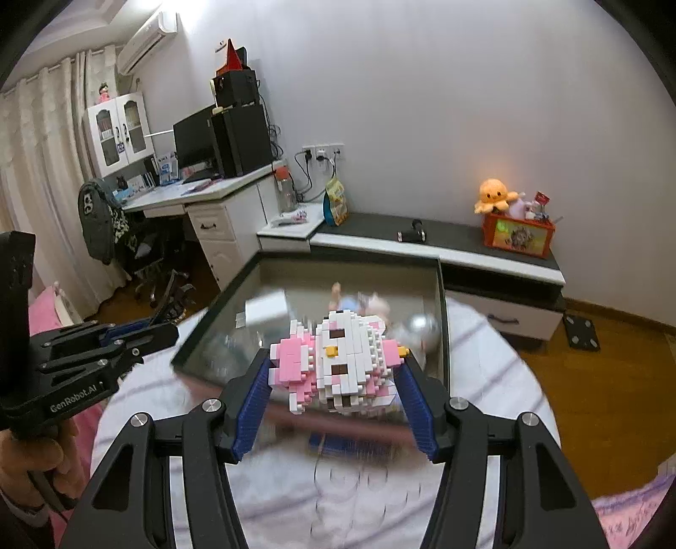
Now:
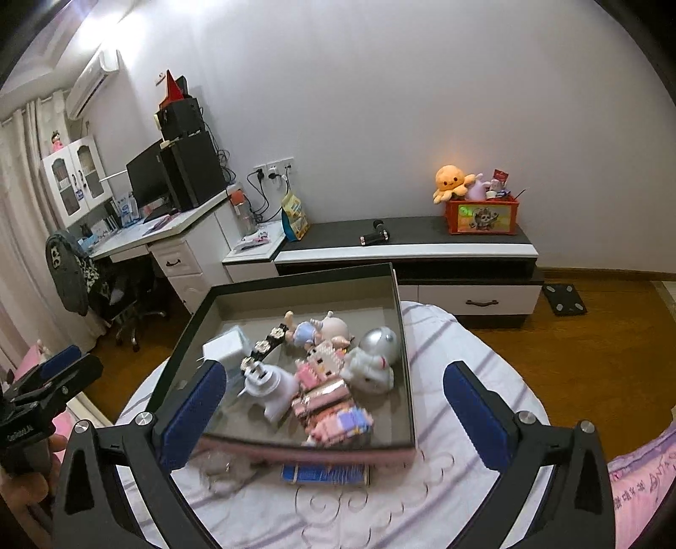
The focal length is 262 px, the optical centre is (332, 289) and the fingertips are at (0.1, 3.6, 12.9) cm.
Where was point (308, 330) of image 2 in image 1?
[353, 304]
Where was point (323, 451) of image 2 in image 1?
[352, 424]
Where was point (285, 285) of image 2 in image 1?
[333, 260]
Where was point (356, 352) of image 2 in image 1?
[399, 332]
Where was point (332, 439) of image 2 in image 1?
[369, 414]
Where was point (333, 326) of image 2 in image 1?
[378, 304]
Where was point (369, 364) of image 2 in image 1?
[408, 345]
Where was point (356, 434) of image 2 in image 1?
[393, 412]
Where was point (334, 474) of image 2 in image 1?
[360, 449]
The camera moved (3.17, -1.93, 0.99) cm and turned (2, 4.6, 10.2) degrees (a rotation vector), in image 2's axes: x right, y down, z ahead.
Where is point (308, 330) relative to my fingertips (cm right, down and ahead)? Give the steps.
Match in image 1: (353, 304)
Lens distortion: small
With the camera's turn undone = (353, 304) rotated by (-2, -4.6, -10.2) degrees = (335, 311)
Parallax in x = 335 - 308 = 27 px
Pixels from centre = 335 - 332 = 3 px
Depth = (focal length · move right - pixels from centre · move ahead) / parallax = (262 · 3.17 - 3 · 0.99) / 27 = (830.54 - 2.97) / 27 = 827.57 / 27 = 30.7 cm
Right of the camera = (x - centre x) · depth / focal length = (308 - 332) · 30.7 / 262 = -2.8 cm
Down from the camera = (y - centre y) · depth / focal length = (330 - 289) · 30.7 / 262 = 4.8 cm
Offset = (right, down, depth) - fingertips = (-2.8, 4.8, 30.7) - (0.1, 3.6, 12.9) = (-2.9, 1.2, 17.8) cm
Between the fingers? no
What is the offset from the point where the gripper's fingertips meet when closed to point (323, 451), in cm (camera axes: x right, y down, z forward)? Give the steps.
Match in image 1: (352, 424)
Lens distortion: too large to triangulate
Depth ≈ 17.0 cm
Right of the camera ≈ -0.7 cm
Down from the camera ≈ 12.2 cm
Offset = (right, down, depth) - fingertips = (-0.7, 12.2, 17.0) - (0.1, 3.6, 12.9) = (-0.8, 8.6, 4.1) cm
Between the fingers? no
